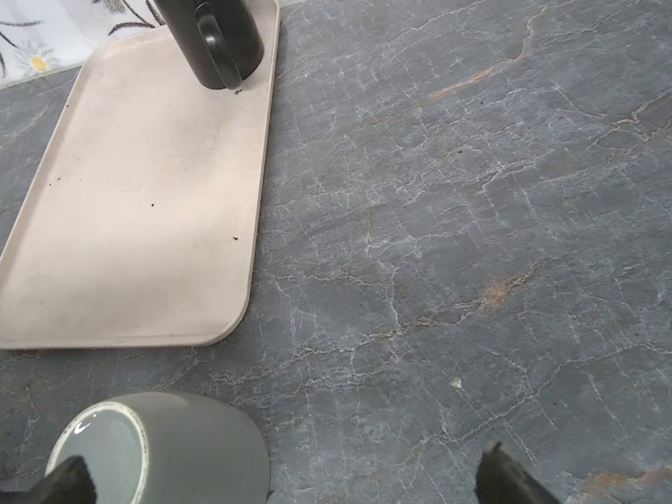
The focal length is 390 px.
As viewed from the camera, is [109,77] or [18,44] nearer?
[109,77]

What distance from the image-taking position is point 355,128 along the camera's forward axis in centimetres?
34.0

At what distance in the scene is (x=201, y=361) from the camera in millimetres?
270

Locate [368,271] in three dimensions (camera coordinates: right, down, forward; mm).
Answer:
(21, 13, 279)

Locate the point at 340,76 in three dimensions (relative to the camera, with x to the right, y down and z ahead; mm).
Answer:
(2, -155, 373)

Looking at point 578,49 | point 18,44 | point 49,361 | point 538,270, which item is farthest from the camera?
point 18,44

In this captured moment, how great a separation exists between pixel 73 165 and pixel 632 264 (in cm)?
49.0

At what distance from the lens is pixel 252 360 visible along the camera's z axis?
264mm

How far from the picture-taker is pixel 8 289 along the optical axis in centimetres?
33.4

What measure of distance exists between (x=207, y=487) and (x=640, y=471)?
0.675 ft

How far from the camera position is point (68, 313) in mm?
308

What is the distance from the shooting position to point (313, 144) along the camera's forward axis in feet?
1.119

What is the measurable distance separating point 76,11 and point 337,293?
524 mm

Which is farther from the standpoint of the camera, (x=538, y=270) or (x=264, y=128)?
(x=264, y=128)

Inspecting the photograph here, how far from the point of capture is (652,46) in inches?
12.55

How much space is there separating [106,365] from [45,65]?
1.673 ft

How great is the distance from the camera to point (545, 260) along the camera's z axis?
0.261 meters

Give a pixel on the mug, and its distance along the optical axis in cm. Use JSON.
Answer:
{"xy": [194, 480], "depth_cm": 16.3}
